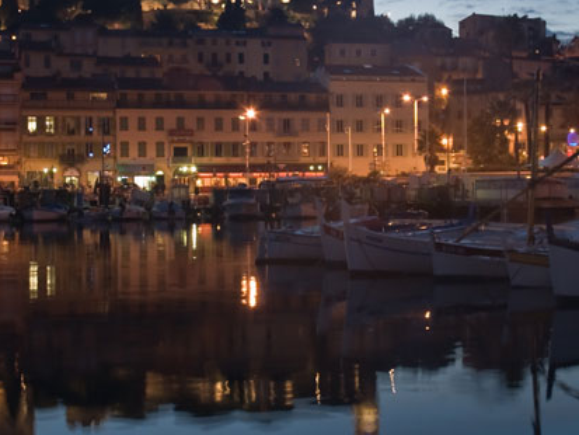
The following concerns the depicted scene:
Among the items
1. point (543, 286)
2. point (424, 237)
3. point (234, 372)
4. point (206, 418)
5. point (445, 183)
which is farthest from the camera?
point (445, 183)

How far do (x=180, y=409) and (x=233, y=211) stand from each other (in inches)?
2417

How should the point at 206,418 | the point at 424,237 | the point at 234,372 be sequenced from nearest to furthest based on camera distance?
the point at 206,418, the point at 234,372, the point at 424,237

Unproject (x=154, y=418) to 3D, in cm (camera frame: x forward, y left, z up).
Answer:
(1336, 162, -243)

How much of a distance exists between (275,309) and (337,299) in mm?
2195

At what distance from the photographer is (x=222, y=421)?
43.2 feet

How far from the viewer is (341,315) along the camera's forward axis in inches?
890

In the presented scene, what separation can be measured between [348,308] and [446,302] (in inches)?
91.1

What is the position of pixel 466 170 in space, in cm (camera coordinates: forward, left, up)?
(6878, -1129, 299)

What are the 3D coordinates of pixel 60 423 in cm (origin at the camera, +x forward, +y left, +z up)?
(1337, 273, -246)

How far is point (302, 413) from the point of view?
1356cm

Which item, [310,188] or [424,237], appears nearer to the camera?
[424,237]

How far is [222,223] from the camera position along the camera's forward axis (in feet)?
236

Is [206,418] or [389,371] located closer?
[206,418]

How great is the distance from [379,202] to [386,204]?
113 cm

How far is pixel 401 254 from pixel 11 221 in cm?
4797

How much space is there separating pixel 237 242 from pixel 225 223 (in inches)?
861

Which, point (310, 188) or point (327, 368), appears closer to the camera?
point (327, 368)

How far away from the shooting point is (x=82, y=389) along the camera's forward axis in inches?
602

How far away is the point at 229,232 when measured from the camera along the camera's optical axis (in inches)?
2348

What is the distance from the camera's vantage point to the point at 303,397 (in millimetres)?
14411

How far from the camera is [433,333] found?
19908 mm

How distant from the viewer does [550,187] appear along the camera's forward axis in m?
48.4
